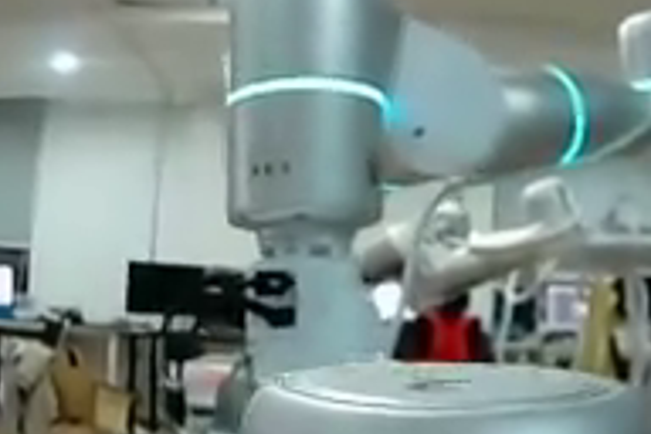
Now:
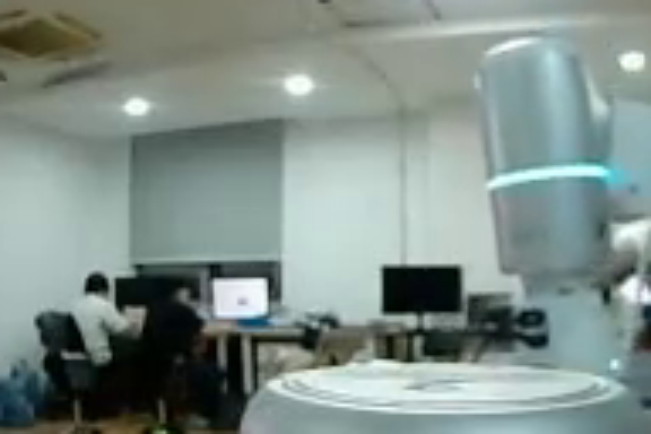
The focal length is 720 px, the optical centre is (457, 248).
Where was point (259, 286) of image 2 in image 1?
[5, 275]
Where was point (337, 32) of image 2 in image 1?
[110, 8]
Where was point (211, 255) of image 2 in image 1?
out of view
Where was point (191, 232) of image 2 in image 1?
out of view
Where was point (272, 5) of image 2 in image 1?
out of view
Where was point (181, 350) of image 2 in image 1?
out of view
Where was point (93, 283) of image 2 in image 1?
out of view
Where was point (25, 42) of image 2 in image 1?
out of view
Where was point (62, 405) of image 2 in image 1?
out of view
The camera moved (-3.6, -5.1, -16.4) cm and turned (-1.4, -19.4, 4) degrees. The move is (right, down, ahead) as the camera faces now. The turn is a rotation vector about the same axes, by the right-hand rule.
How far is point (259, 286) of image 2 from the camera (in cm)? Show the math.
Match in image 1: (5, 275)
Lens distortion: too large to triangulate
Depth ≈ 515.1 cm
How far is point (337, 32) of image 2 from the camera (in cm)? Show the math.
Match in image 1: (110, 8)
Lens distortion: too large to triangulate
Depth ≈ 416.5 cm
